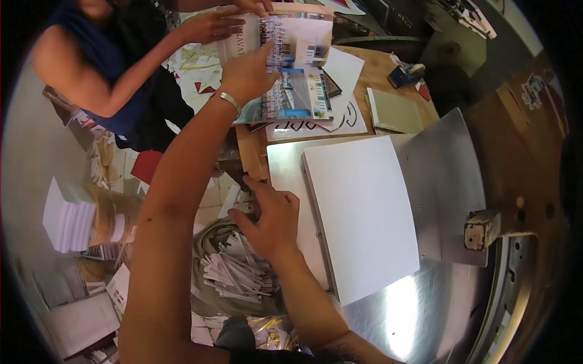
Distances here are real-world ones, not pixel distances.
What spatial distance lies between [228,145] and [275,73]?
0.790 ft

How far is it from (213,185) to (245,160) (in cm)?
73.0

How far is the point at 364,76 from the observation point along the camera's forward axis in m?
0.512

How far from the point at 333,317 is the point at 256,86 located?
440 mm

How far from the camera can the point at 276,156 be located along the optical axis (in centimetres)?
39.0

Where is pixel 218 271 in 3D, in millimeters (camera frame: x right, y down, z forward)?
(-272, 357, 661)

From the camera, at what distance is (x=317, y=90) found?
47.0 cm

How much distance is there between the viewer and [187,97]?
1237mm

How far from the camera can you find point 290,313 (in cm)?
28.0

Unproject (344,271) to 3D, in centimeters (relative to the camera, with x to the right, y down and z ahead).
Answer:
(10.6, 16.3, 30.6)

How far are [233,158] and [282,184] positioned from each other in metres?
0.193

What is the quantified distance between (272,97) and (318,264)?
422 millimetres

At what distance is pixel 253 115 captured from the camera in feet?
1.448

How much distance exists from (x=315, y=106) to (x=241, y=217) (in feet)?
1.094

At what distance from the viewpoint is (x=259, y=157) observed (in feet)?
1.553

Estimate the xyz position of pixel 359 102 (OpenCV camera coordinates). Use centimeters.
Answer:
(21.8, -24.0, 49.6)

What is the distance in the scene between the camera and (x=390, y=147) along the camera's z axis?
14.06 inches

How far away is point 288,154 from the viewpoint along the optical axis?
15.56 inches
